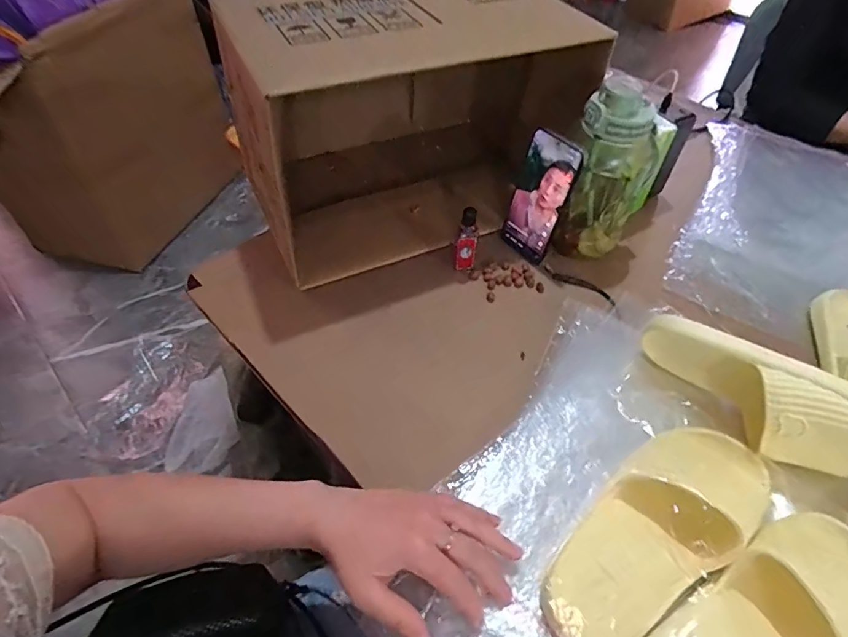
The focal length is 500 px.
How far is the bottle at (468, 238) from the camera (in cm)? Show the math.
Edge pixels: (472, 206), (461, 271)
True size across the view: about 8.0 cm
Apparent size = sqrt((472 - 461)^2 + (271 - 206)^2) = 66 px
Distance from the camera = focal length * true size / apparent size = 500 * 8.0 / 66 = 60.6 cm
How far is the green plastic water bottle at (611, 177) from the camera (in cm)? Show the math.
Edge pixels: (631, 80), (588, 257)
True size across the view: about 21.8 cm
Apparent size = sqrt((631 - 588)^2 + (257 - 80)^2) = 182 px
Distance from the camera = focal length * true size / apparent size = 500 * 21.8 / 182 = 59.9 cm
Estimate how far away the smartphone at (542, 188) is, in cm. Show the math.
Edge pixels: (562, 137), (520, 254)
True size across the view: about 15.2 cm
Apparent size = sqrt((562 - 520)^2 + (254 - 137)^2) = 124 px
Distance from the camera = focal length * true size / apparent size = 500 * 15.2 / 124 = 61.3 cm
